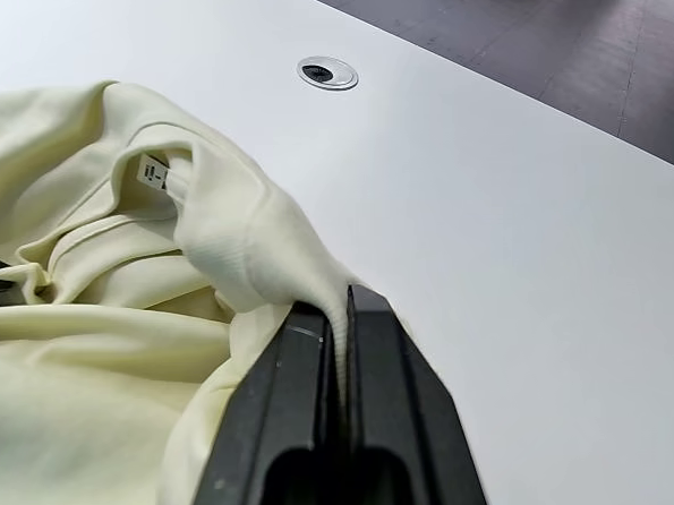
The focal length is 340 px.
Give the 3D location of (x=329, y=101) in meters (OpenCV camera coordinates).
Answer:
(-0.007, -0.130, 0.305)

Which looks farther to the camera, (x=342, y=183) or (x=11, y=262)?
(x=342, y=183)

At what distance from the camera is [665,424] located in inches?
6.58

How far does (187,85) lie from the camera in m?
0.282

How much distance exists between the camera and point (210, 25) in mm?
352

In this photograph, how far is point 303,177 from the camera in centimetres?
23.9

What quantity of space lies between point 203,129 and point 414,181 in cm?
16.5

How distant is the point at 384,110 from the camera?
312 millimetres

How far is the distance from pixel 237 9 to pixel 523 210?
0.357 m

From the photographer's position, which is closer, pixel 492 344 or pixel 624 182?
pixel 492 344

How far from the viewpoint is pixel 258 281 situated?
8.8 centimetres

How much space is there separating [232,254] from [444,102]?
1.035 feet

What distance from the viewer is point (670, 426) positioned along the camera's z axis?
0.547 feet

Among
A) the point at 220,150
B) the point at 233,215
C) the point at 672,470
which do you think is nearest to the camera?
the point at 233,215

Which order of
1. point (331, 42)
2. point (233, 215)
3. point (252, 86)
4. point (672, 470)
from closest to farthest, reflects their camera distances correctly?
point (233, 215)
point (672, 470)
point (252, 86)
point (331, 42)

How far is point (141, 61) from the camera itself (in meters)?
0.291

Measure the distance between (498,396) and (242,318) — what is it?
131mm

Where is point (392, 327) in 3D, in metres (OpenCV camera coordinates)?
(0.012, 0.016, 0.070)

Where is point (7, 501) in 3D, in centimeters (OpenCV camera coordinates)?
(-10.1, 7.6, 10.0)

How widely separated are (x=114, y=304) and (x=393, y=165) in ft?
0.662

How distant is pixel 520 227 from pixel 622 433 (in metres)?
0.136

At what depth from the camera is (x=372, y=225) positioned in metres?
0.221

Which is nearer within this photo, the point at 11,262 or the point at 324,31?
the point at 11,262
